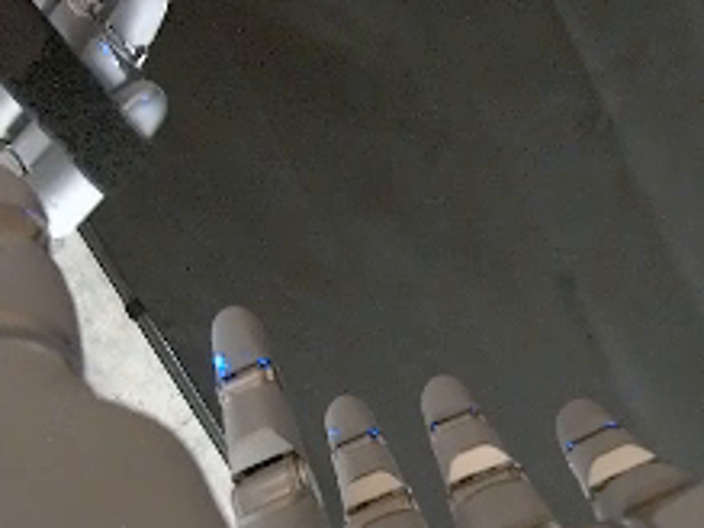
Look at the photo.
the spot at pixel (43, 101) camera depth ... 25.6 cm
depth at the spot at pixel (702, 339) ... 56.6 cm
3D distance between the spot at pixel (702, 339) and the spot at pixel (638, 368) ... 5.7 cm
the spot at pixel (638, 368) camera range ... 60.6 cm
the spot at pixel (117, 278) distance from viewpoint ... 100.9 cm
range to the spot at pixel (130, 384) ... 103.9 cm
